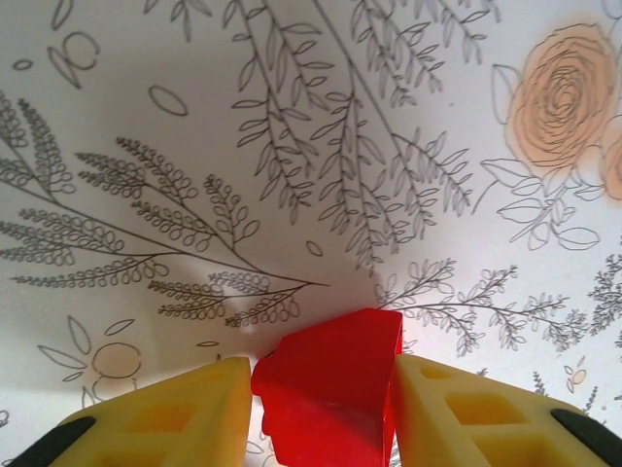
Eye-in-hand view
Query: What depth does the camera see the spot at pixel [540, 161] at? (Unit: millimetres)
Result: Depth: 112 millimetres.
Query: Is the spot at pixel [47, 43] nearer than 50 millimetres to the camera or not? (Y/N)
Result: N
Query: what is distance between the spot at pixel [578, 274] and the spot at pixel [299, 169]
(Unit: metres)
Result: Roughly 0.113 metres in a straight line.
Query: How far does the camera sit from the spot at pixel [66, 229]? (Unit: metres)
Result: It's about 0.077 metres away.
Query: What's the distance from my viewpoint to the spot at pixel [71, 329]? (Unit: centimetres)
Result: The depth is 8.4 centimetres.
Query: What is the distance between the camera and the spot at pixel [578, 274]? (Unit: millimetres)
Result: It's about 135 millimetres away.
